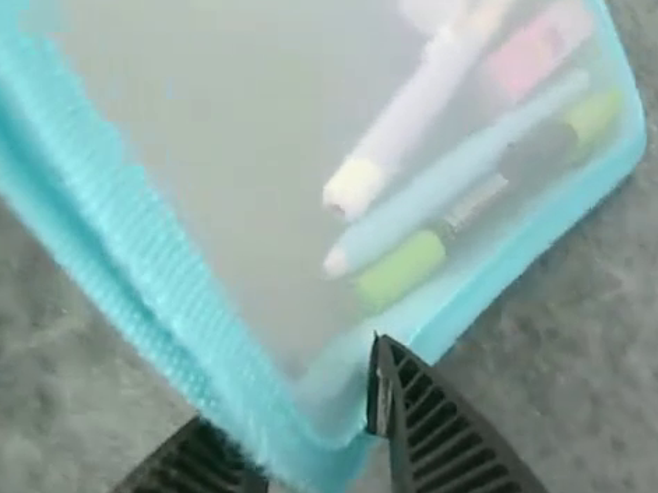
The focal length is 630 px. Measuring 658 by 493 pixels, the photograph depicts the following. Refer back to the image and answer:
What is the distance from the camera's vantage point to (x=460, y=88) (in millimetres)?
177

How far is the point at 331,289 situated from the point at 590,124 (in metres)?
0.12

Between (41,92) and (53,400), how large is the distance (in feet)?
0.38

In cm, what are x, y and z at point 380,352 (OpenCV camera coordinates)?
(1.0, 2.1, 12.3)

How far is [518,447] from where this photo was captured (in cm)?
19.8

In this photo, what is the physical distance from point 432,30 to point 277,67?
0.186 ft

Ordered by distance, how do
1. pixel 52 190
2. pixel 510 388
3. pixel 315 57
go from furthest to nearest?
pixel 510 388 > pixel 315 57 > pixel 52 190

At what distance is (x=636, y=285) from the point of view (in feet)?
0.70

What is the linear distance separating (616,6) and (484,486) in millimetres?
211

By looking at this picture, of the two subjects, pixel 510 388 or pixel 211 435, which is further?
pixel 510 388

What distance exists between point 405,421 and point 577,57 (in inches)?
6.03

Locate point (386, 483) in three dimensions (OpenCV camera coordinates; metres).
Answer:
(0.017, 0.073, 0.189)

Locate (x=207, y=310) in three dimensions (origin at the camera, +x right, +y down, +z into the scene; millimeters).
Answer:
(-19, 10, 102)

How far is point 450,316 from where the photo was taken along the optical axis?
172mm

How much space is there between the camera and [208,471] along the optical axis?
0.315 feet

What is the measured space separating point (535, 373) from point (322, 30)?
0.13 metres

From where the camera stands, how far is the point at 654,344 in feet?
0.69

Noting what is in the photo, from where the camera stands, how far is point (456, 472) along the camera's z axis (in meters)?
0.09

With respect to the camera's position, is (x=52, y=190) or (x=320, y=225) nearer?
(x=52, y=190)

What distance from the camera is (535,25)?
195 mm

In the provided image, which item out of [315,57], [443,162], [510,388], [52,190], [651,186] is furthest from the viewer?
[651,186]

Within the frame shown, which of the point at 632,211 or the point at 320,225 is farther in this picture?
the point at 632,211

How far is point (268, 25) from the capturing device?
0.13 meters
